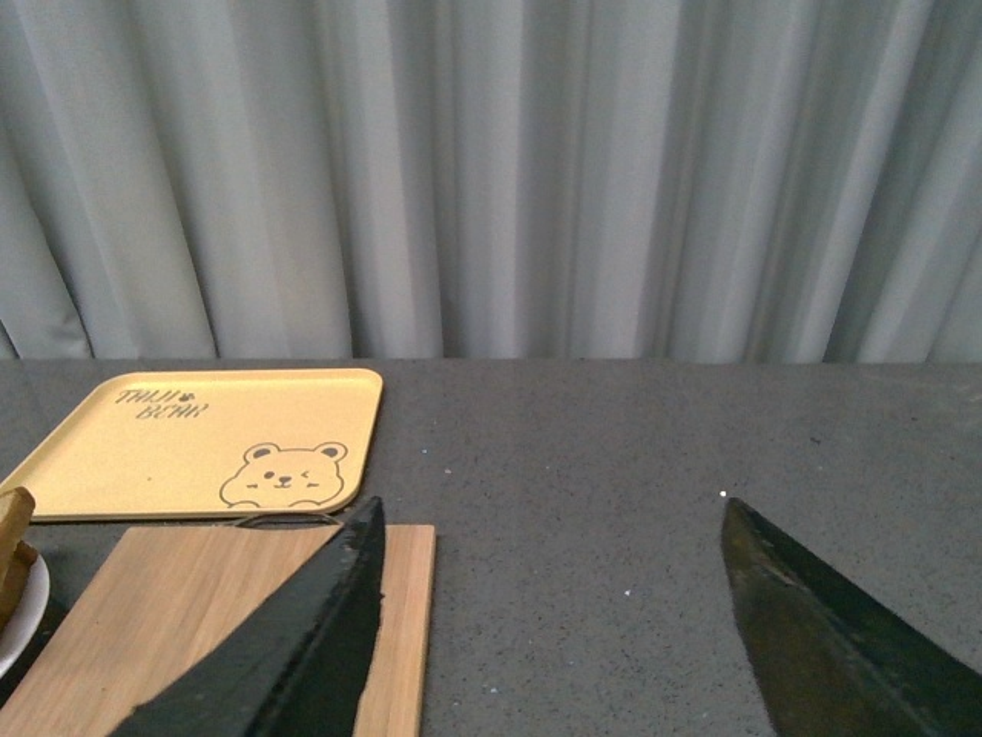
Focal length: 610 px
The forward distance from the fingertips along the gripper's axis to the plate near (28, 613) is 18.4 cm.
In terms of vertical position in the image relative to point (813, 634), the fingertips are further up.
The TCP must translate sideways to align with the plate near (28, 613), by 30.7 cm left.
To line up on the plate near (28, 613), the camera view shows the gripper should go down.
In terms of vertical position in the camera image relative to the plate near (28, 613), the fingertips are further up.
